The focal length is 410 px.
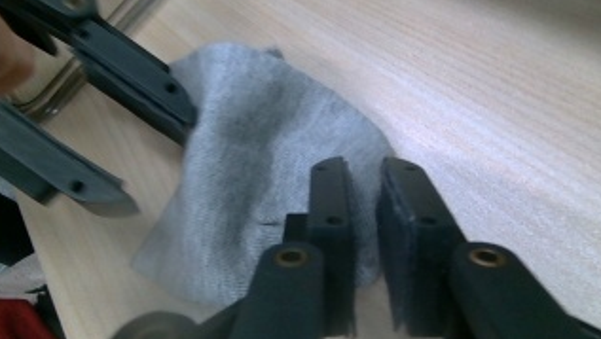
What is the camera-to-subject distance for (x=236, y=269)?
9.9 centimetres

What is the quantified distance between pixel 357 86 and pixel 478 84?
0.038m

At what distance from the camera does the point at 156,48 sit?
197mm

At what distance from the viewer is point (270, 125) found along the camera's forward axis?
0.114 meters

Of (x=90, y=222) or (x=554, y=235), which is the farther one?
(x=90, y=222)

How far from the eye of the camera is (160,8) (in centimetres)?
20.9

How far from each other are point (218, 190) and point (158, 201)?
6.1cm

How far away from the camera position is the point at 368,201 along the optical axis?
0.099 meters

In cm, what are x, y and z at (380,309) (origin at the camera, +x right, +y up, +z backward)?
(2.0, -3.6, -10.4)

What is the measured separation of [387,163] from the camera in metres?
0.093

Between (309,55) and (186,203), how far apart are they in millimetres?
71

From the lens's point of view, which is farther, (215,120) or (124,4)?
(124,4)

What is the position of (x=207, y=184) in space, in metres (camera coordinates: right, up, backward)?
(-0.024, -0.004, -0.108)

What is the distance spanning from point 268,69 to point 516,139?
0.069m

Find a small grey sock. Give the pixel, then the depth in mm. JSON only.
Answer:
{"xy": [249, 146], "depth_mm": 109}

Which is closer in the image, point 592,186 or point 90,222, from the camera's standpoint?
point 592,186

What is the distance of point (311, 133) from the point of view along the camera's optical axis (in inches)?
4.47

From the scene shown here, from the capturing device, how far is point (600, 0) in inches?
4.17
